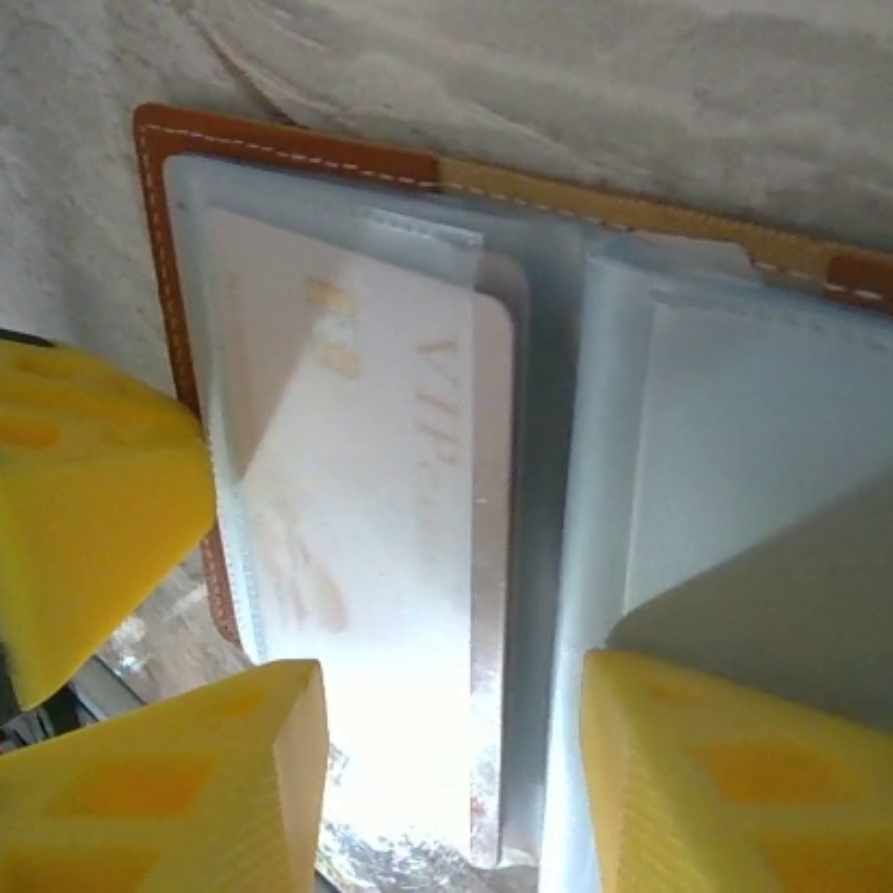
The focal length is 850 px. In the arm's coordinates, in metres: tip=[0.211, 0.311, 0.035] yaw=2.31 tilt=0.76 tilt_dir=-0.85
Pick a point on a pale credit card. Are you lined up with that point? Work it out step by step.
Pale credit card: pixel (363, 378)
Going straight down, the gripper lands at: (518, 641)
Offset right in the picture ~ -0.023 m
Offset up in the picture ~ 0.028 m
Picture right, in the arm's axes = (cos(yaw), sin(yaw)) = (cos(2.31), sin(2.31)) = (-0.674, 0.739)
Picture up, in the arm's axes = (-sin(yaw), cos(yaw)) = (-0.739, -0.674)
Move = offset right * picture right + offset up * picture up = -0.023 * (-0.674, 0.739) + 0.028 * (-0.739, -0.674) = (-0.005, -0.036) m
New position = tip + move = (0.211, 0.311) + (-0.005, -0.036) = (0.206, 0.275) m
Distance to move = sqrt((-0.005)**2 + (-0.036)**2) = 0.036 m
Lined up (within 0.02 m)? 0.036 >= 0.02, so no
